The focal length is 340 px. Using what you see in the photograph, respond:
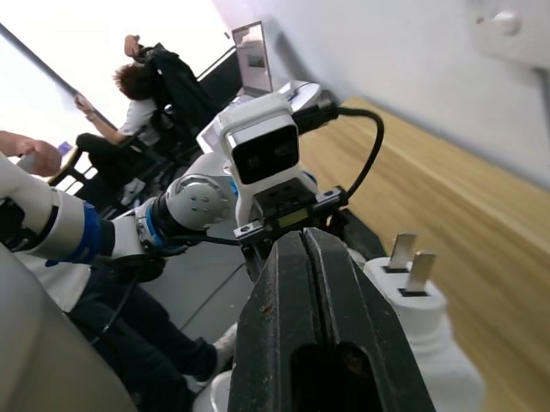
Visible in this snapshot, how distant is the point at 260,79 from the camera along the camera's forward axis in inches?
38.56

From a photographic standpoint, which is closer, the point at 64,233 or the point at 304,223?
the point at 304,223

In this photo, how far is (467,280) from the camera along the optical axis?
33.4 centimetres

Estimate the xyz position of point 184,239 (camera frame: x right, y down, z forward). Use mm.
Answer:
(-94, 33, 348)

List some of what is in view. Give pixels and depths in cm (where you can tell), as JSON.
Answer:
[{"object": "person", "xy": [141, 94]}, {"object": "wooden desk", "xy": [463, 215], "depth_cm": 37.3}, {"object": "white mosquito repellent heater", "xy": [420, 335]}]

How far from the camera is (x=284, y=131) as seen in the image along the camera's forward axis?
19.4cm

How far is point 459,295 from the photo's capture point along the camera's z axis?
1.084 feet

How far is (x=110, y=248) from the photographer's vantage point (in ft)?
1.139

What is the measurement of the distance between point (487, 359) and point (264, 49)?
0.845m

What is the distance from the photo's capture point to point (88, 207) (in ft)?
1.110

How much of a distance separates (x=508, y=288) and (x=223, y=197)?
279 millimetres

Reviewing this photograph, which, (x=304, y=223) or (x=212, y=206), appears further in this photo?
(x=212, y=206)

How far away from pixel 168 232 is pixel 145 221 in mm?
32

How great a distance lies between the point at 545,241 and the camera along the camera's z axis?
31.4 cm

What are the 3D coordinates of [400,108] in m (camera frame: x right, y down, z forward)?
(0.201, -0.158, 0.533)

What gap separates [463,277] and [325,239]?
1.045ft

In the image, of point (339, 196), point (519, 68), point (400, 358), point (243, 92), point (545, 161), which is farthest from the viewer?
point (243, 92)

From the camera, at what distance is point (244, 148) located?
0.192 m
